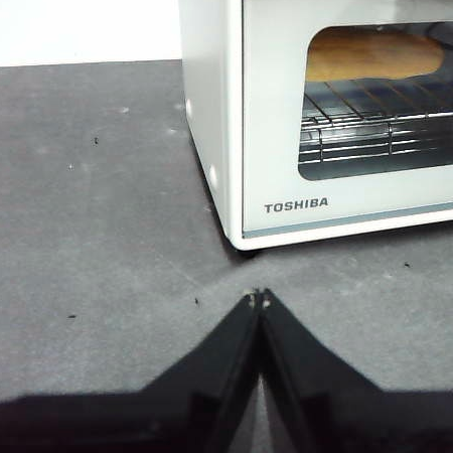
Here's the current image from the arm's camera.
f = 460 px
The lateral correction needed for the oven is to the right.
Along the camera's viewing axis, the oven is 23.4 centimetres out.
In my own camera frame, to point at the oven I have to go up.
